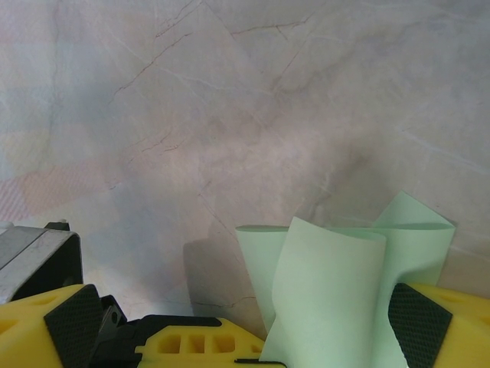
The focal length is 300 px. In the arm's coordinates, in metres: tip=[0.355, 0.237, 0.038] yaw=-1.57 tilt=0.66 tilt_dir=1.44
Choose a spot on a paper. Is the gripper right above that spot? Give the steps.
Paper: at (329, 307)
Spot straight below the gripper: (287, 259)
Error right in the image ≈ 0.018 m
Error up in the image ≈ -0.010 m
Image right, in the arm's axes = (cos(yaw), sin(yaw)) = (cos(-1.57), sin(-1.57)) = (0.001, -1.000)
Image up, in the arm's axes = (-sin(yaw), cos(yaw)) = (1.000, 0.001)
Move = error right × image right + error up × image up = 0.018 × (0.001, -1.000) + (-0.010) × (1.000, 0.001) = (-0.010, -0.018) m
Target = tip + move = (0.355, 0.237) + (-0.010, -0.018) = (0.345, 0.219) m
Distance to move = √((-0.010)² + (-0.018)²) = 0.021 m
Lined up (within 0.02 m)? 0.021 ≥ 0.02, so no
